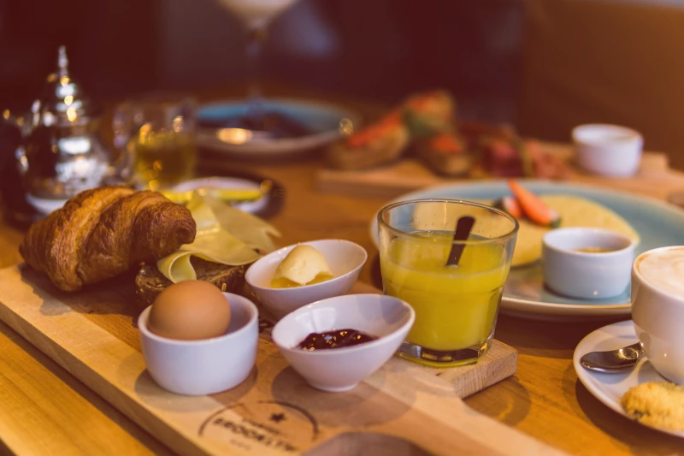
How much farther from the viewer is point <551, 322> than the glass of orange juice near <441, 283>, in m?
=> The gap is 0.112 meters.
Seen from the camera, which is farther off, point <0, 145> or the croissant?
=> The farther one is point <0, 145>.
Range to the white bowl of jam near <343, 339>, in m?
=> About 0.724 meters.
I need the actual distance from the glass of orange juice near <441, 283> to the croissant near <106, 234>, not the on-screen one. Give it in m.
=> Best guess: 0.241 meters.
Can you tell how far point <577, 287> is from the camera, in m?
=> Roughly 0.858 meters.
